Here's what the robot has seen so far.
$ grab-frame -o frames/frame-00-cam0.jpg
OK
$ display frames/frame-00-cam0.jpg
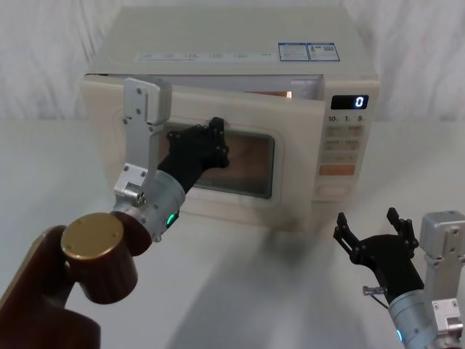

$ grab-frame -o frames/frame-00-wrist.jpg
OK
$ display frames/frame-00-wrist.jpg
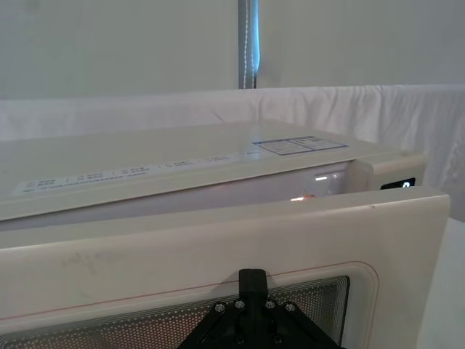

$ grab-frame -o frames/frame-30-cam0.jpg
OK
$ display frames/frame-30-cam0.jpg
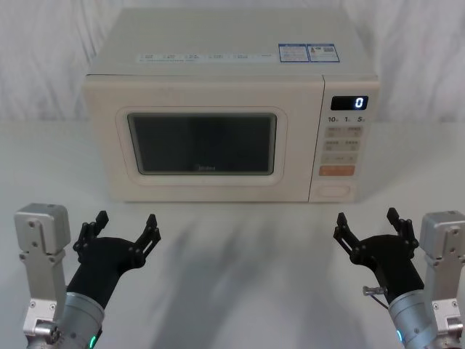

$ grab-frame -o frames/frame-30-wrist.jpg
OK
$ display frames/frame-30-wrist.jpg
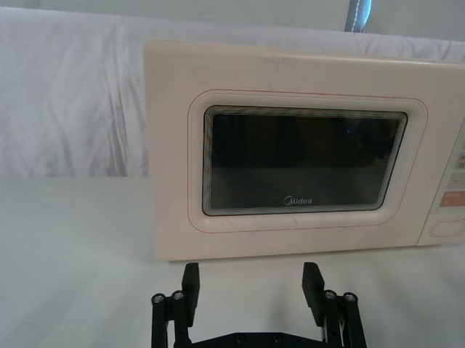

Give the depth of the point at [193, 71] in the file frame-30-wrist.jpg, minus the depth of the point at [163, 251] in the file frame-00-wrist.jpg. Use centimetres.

9.4

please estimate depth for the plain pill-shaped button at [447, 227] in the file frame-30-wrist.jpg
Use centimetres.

39.4

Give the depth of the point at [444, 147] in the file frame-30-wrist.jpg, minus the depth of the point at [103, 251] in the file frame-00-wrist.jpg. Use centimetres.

18.3

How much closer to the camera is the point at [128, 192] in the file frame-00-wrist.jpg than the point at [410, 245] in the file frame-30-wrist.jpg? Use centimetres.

19.8

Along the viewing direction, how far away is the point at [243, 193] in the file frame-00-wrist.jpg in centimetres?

23.0

